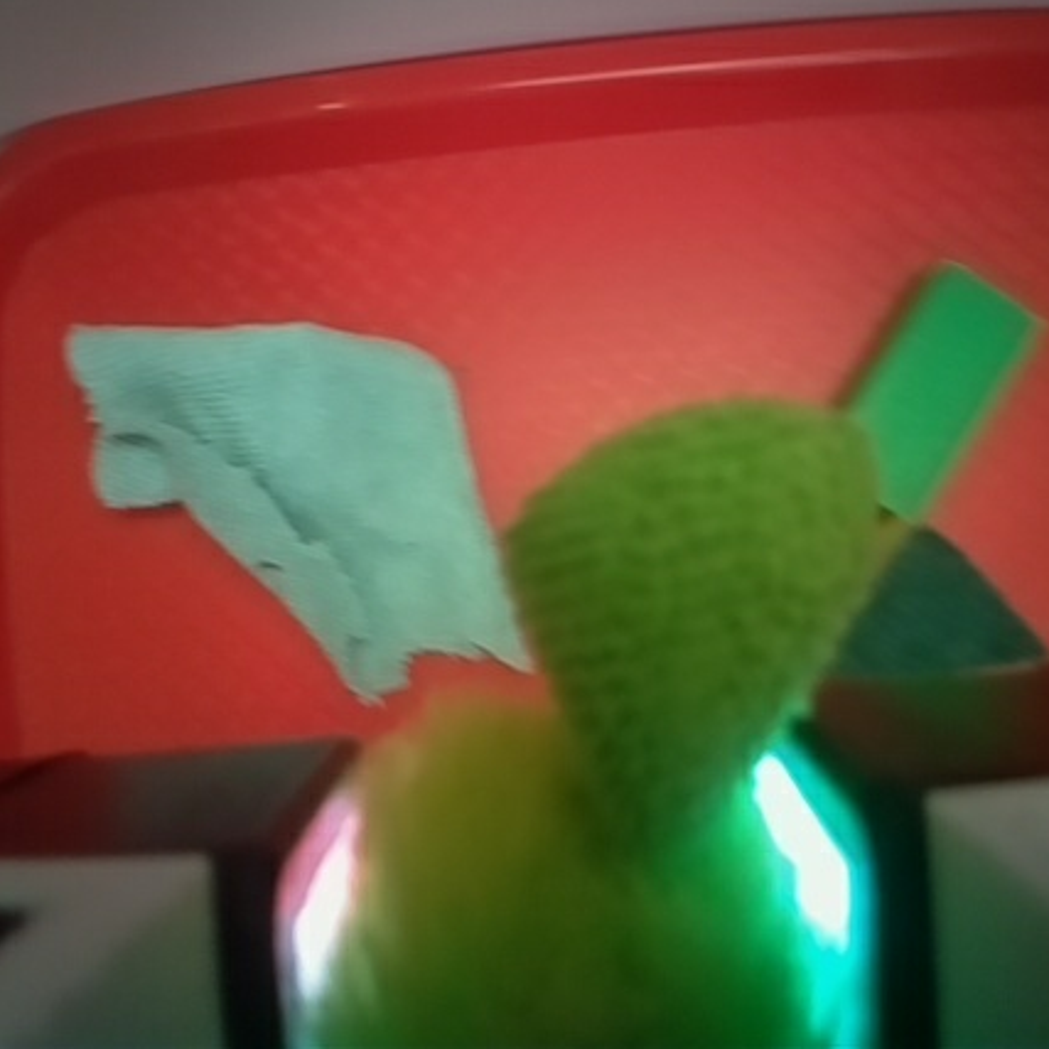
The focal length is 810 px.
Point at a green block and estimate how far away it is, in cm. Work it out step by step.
Location: (961, 342)
Opposite edges: (878, 358), (981, 424)
Apparent span = √((981 − 878)² + (424 − 358)²) = 122 px
Real span ≈ 3.0 cm
Depth = focal length × real span / apparent span = 810 × 3.0 / 122 = 19.9 cm
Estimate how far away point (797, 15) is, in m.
0.20
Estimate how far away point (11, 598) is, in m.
0.20
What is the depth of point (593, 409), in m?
0.20
